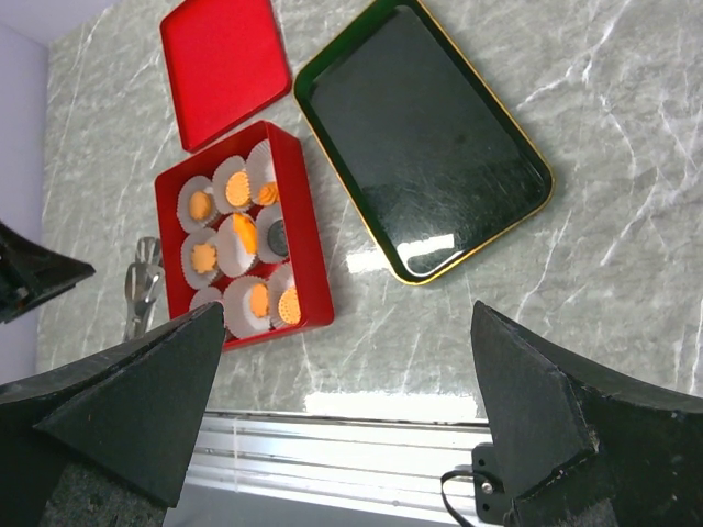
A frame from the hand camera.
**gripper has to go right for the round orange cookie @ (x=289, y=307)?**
No.

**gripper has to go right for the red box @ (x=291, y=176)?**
No.

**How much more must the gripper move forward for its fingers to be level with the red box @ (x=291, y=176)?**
Roughly 320 millimetres ahead of the tips.

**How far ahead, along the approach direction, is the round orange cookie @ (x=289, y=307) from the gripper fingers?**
Still 202 millimetres.

